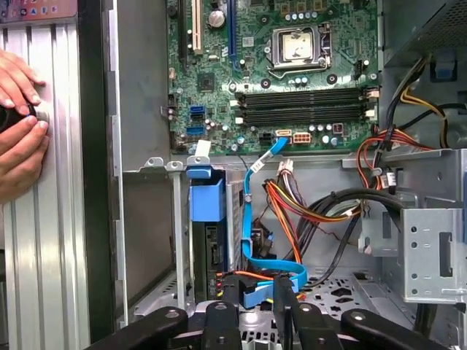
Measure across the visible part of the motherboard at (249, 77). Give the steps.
Real span ≈ 24.7 cm
Endpoints: (168, 77), (378, 77)
Apparent span = 378 − 168 = 210 px
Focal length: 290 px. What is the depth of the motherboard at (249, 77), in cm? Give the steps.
Distance = focal length × real span / apparent span = 290 × 24.7 / 210 = 34.1 cm
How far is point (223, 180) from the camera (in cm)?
22.3
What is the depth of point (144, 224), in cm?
29.8
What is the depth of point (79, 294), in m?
0.412
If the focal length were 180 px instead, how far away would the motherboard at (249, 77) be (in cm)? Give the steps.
Distance = focal length × real span / apparent span = 180 × 24.7 / 210 = 21.2 cm
